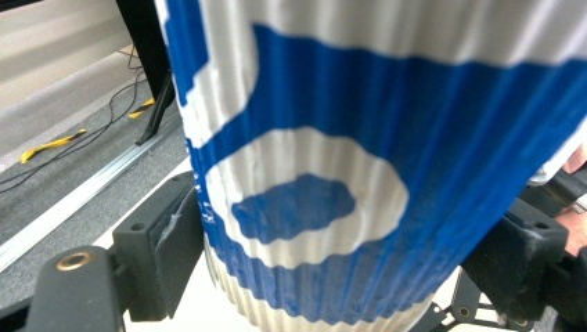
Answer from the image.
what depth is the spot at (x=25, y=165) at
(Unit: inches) That's 52.4 inches.
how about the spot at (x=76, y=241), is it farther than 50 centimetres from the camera Yep.
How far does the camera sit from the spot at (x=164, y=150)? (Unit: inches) Its depth is about 59.4 inches.
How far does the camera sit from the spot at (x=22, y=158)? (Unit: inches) Roughly 53.4 inches from the viewpoint.
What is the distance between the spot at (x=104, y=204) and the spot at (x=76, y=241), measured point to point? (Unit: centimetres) Straight line: 18.0 centimetres.
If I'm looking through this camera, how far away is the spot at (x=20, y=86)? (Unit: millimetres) Somewhere near 1307 millimetres.
